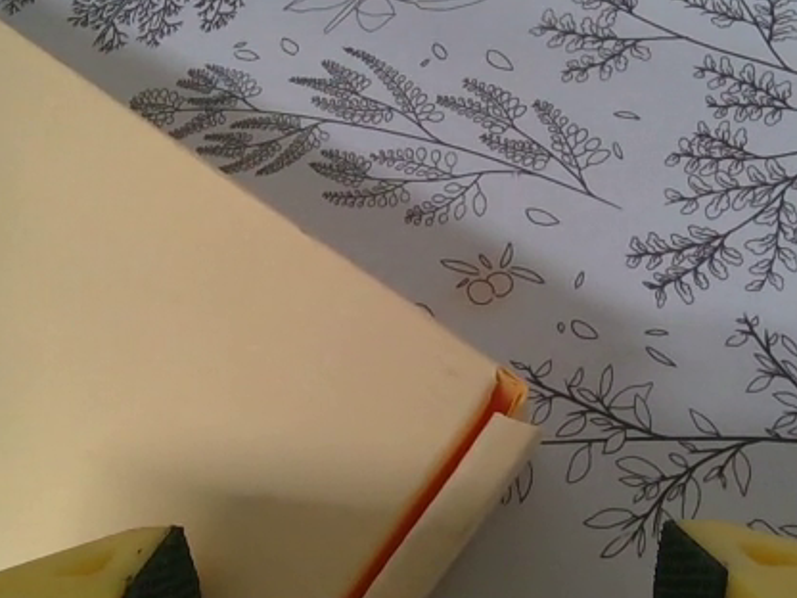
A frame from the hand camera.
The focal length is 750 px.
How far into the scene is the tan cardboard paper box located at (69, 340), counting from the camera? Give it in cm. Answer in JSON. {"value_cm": 11.0}
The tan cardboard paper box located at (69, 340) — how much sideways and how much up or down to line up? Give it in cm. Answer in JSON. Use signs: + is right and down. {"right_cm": -5.2, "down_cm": -1.6}
